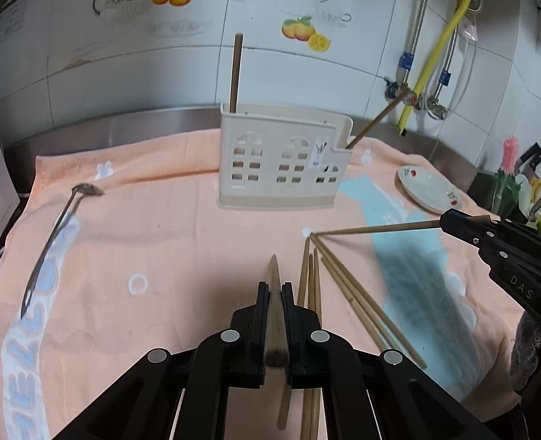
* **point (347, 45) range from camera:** 13.9 in
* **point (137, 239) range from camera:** 10.6 in
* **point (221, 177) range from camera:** 12.4 in
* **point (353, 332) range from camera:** 8.8 in
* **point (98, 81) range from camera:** 10.6 in
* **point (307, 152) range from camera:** 11.9 in
